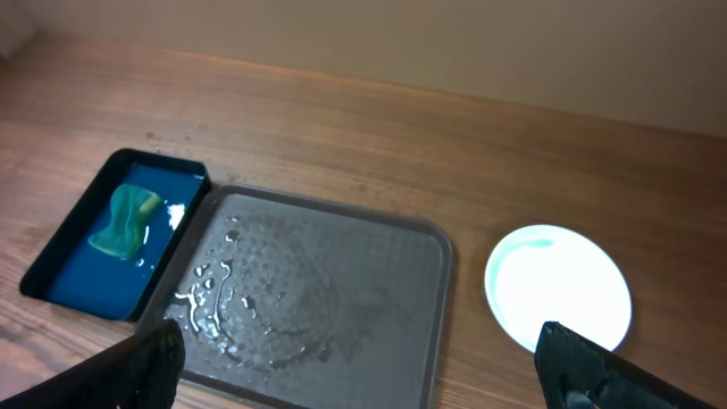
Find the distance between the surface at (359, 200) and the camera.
The depth is 604mm.

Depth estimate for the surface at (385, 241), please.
565mm, roughly.

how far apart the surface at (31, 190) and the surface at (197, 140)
Estimated: 296mm.

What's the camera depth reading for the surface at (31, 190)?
Roughly 646mm.

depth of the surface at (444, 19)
It's 588mm away.

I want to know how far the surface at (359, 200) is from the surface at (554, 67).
The distance is about 390mm.

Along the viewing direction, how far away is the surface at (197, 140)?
687mm.

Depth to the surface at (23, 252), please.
Estimated at 583mm.

